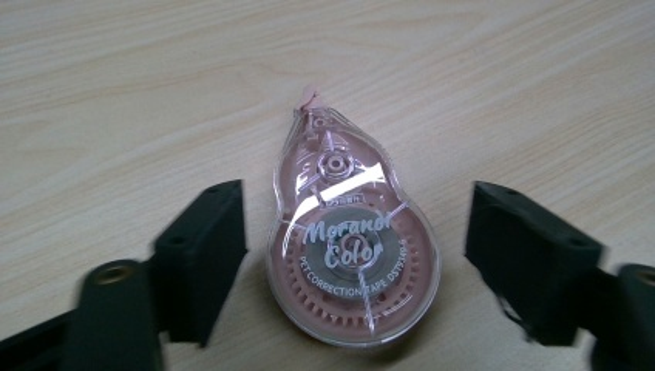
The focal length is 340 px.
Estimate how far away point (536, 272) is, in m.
0.07
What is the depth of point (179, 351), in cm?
9.6
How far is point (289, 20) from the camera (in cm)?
17.1
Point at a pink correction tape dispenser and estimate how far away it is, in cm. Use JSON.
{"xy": [352, 262], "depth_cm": 8.0}
